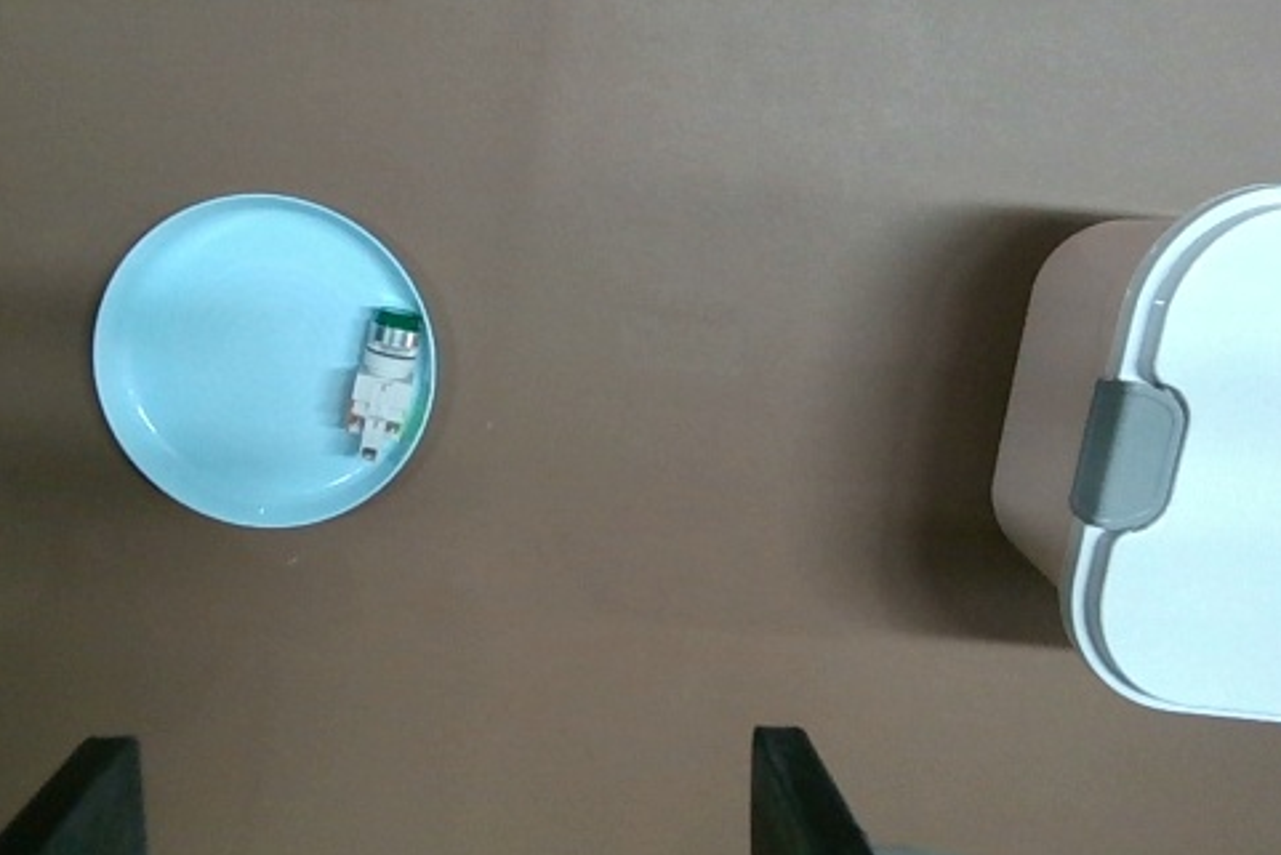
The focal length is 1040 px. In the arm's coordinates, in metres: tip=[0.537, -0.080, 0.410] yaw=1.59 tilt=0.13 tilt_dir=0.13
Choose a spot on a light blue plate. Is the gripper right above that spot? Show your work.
Light blue plate: pixel (233, 315)
Where the gripper would land: (487, 315)
Gap right in the picture ≈ -0.140 m
Gap up in the picture ≈ 0.004 m
Picture right, in the arm's axes = (cos(yaw), sin(yaw)) = (cos(1.59), sin(1.59)) = (-0.019, 1.000)
Picture up, in the arm's axes = (-sin(yaw), cos(yaw)) = (-1.000, -0.019)
Move = gap right * picture right + gap up * picture up = -0.140 * (-0.019, 1.000) + 0.004 * (-1.000, -0.019) = (-0.001, -0.140) m
Goal = tip + move = (0.537, -0.080) + (-0.001, -0.140) = (0.536, -0.220) m
Distance to move = sqrt((-0.001)^2 + (-0.140)^2) = 0.140 m
Lined up (within 0.02 m)? 0.140 >= 0.02, so no
